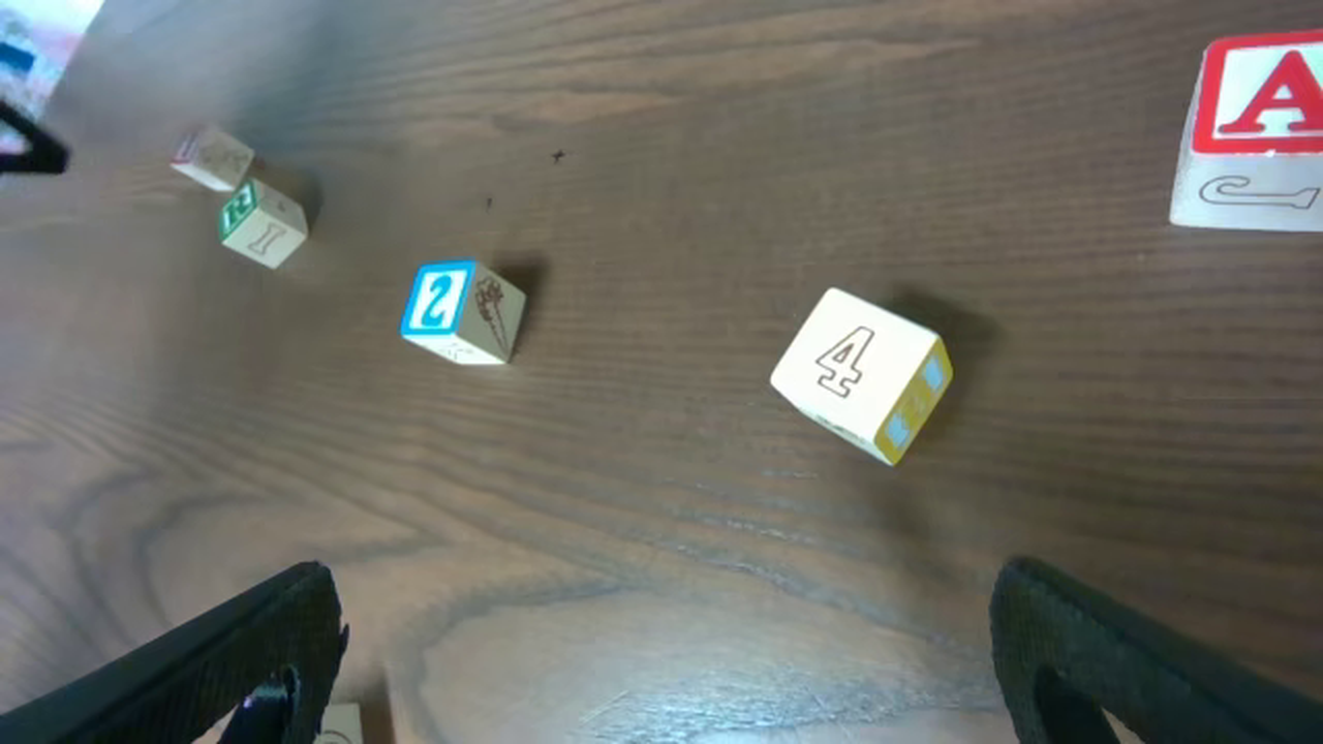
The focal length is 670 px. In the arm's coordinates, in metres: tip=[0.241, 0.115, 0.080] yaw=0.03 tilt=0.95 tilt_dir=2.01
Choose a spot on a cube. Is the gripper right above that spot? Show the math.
Cube: at (860, 375)
Going straight down, the gripper lands at: (833, 637)
Gap right in the picture ~ 0.020 m
Gap up in the picture ~ 0.056 m
Picture right, in the arm's axes = (cos(yaw), sin(yaw)) = (cos(0.03), sin(0.03)) = (1.000, 0.030)
Picture up, in the arm's axes = (-sin(yaw), cos(yaw)) = (-0.030, 1.000)
Move = gap right * picture right + gap up * picture up = 0.020 * (1.000, 0.030) + 0.056 * (-0.030, 1.000) = (0.018, 0.057) m
Target = tip + move = (0.241, 0.115) + (0.018, 0.057) = (0.259, 0.172) m
Distance to move = sqrt(0.018**2 + 0.057**2) = 0.060 m
Lined up (within 0.02 m)? 0.060 >= 0.02, so no
